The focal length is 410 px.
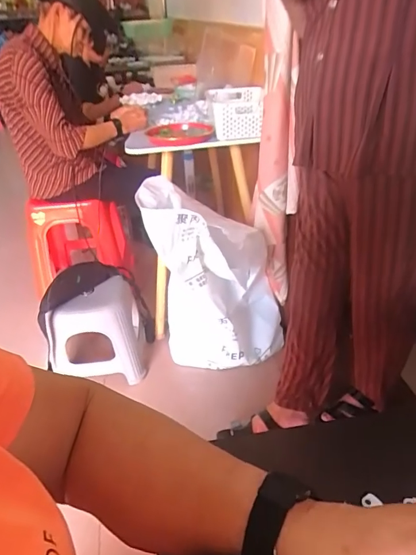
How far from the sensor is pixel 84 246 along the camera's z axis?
1.991m

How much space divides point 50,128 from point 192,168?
1382 millimetres

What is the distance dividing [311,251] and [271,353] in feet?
1.808

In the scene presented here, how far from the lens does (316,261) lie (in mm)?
1071

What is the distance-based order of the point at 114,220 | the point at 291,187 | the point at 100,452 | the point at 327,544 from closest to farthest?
the point at 327,544
the point at 100,452
the point at 291,187
the point at 114,220

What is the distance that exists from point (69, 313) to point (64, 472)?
1.019 metres

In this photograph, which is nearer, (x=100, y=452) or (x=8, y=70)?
(x=100, y=452)

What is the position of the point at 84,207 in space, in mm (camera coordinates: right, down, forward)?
(-458, -260, 1533)

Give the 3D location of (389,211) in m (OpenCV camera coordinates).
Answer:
(0.359, -0.130, 0.814)

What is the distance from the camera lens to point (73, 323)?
4.168ft

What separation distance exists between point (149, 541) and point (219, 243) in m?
1.006

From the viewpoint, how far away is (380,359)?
1.091 meters

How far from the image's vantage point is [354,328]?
105.9cm

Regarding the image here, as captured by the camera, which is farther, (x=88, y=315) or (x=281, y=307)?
(x=281, y=307)

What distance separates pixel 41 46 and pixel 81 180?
0.435 meters

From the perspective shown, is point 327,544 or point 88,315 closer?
point 327,544

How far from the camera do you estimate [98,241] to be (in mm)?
1832

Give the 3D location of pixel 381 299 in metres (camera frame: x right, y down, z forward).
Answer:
(0.419, 0.052, 0.993)

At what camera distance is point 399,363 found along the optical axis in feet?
3.547

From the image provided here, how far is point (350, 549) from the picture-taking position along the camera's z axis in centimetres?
20.6

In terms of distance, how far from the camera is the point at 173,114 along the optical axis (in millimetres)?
1644

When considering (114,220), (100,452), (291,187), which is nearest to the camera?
(100,452)

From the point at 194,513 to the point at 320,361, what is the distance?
94.7cm
